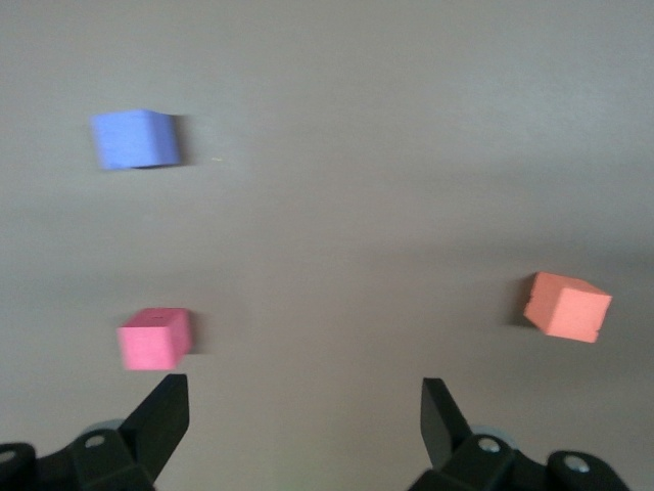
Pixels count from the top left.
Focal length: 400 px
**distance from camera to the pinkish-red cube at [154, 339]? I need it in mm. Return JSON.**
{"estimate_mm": 490}

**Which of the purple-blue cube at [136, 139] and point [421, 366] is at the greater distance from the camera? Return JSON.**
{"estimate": "point [421, 366]"}

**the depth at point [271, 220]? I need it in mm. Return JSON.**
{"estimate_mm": 508}

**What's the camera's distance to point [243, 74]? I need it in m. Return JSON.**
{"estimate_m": 0.465}

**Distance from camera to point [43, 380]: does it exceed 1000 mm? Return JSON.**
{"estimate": false}

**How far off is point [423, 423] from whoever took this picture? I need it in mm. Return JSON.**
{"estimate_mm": 148}

